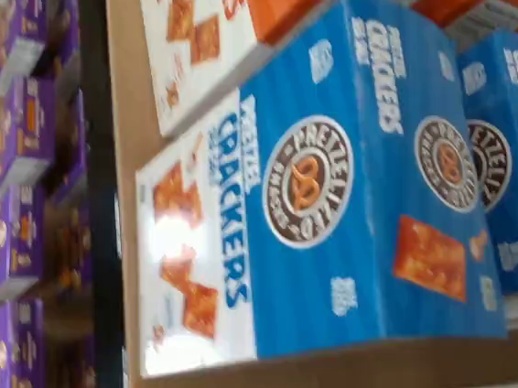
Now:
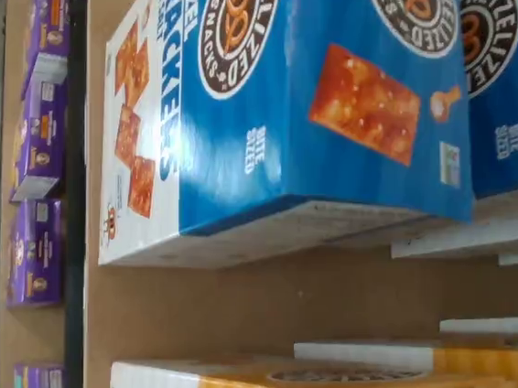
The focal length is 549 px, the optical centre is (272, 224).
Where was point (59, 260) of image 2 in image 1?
[44, 359]
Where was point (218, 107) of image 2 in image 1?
[293, 254]
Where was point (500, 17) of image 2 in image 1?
[491, 156]
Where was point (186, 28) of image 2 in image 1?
[247, 183]
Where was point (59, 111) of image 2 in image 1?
[37, 212]
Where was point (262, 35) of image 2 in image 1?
[337, 203]
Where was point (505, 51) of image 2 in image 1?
[499, 183]
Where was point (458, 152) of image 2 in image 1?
[491, 282]
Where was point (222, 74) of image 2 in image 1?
[295, 227]
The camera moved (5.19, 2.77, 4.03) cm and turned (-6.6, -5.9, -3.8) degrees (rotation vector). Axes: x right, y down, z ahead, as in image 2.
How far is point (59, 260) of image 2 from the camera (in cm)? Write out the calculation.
In image 1: (44, 359)
Lens distortion: small
Corrected for the turn = (44, 359) rotated by (6.6, 5.9, 3.8) degrees = (106, 277)
Disparity in x = 106 - 59 = 47 px
Pixels from centre = 106 - 272 = -166 px
Depth = (focal length · move right - pixels from centre · move ahead) / disparity = (549 · 5.19 - (-166) · 4.03) / 47 = (2849.31 - (-668.98)) / 47 = 3518.29 / 47 = 74.9 cm
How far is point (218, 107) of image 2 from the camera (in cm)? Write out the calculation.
In image 1: (293, 254)
Lens distortion: small
Corrected for the turn = (293, 254) rotated by (6.6, 5.9, 3.8) degrees = (350, 194)
Disparity in x = 350 - 218 = 132 px
Pixels from centre = 350 - 272 = 78 px
Depth = (focal length · move right - pixels from centre · move ahead) / disparity = (549 · 5.19 - 78 · 4.03) / 132 = (2849.31 - 314.34) / 132 = 2534.97 / 132 = 19.2 cm
